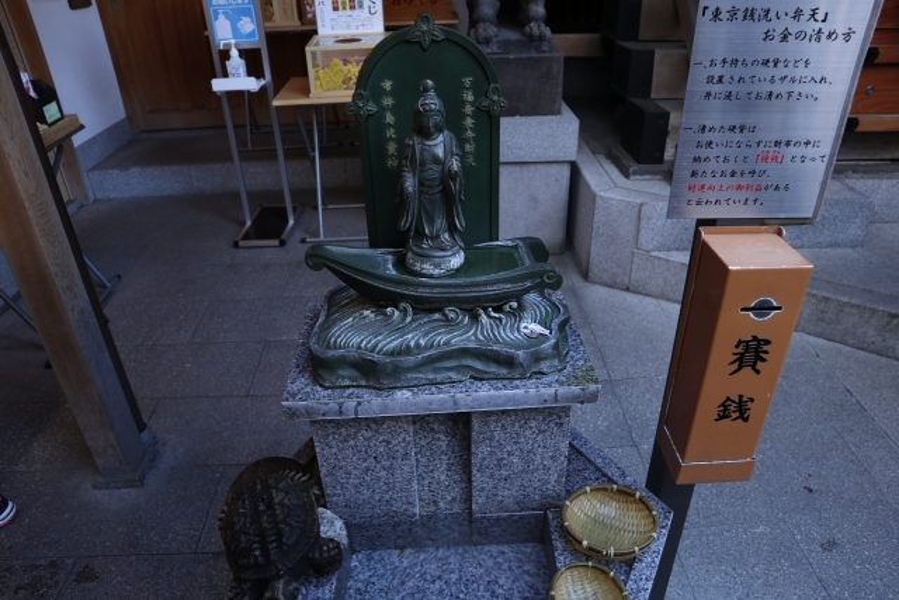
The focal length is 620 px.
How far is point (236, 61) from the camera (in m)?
4.668
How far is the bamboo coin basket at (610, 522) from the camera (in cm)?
220.3
